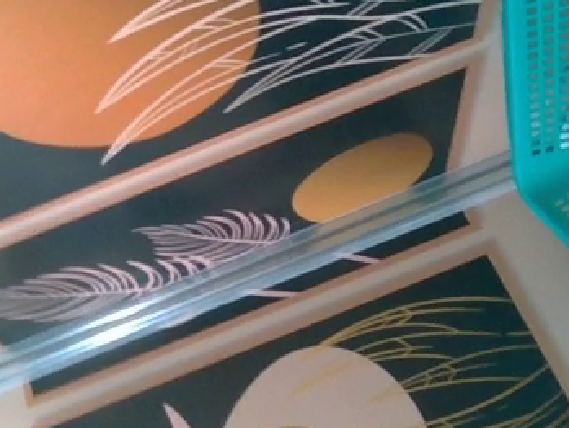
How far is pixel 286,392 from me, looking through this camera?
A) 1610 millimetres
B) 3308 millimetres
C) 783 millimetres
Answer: C)
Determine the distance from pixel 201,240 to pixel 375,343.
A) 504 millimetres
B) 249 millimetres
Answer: B)
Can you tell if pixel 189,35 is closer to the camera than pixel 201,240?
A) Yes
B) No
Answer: A)
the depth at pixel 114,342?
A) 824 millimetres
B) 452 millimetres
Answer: A)
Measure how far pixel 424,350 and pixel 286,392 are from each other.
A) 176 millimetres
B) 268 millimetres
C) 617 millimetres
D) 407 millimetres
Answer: A)
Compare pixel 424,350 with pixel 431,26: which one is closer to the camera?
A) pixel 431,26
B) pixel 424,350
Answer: A)
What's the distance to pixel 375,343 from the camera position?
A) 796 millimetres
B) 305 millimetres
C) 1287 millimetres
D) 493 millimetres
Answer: A)
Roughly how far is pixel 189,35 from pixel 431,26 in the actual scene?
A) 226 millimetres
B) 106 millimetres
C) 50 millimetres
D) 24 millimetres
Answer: A)
